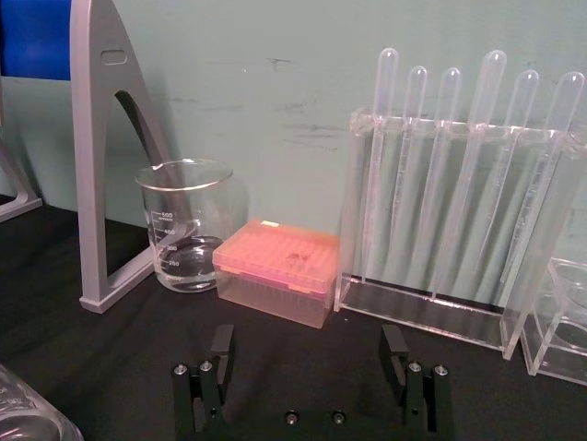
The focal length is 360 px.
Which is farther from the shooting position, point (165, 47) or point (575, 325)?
point (165, 47)

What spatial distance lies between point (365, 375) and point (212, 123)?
0.962ft

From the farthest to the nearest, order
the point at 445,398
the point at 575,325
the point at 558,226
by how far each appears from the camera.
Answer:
1. the point at 575,325
2. the point at 558,226
3. the point at 445,398

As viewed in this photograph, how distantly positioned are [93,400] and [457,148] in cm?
35.0

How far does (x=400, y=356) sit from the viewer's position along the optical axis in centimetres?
14.8

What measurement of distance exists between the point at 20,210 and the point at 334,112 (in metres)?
0.49

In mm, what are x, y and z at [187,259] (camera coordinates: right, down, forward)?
(-104, 39, 356)

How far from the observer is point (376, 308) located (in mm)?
356

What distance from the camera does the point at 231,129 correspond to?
0.39 meters

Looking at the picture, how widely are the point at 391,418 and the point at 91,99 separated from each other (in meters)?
0.34

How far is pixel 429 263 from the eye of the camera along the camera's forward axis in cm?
36.8

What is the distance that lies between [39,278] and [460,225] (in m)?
0.44

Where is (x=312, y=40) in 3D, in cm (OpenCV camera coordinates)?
(1.7, -16.1, 32.3)

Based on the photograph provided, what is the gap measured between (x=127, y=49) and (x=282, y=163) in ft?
0.58

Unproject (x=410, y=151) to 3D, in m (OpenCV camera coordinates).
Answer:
(0.105, -0.062, 0.327)

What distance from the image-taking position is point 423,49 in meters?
0.29

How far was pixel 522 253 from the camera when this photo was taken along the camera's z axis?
13.13 inches

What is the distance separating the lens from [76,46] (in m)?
0.29

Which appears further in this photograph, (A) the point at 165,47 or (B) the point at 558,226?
(A) the point at 165,47

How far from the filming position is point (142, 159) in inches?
18.06

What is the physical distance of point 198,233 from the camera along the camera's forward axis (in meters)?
0.35

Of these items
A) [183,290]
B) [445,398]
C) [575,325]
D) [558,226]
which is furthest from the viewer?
[183,290]
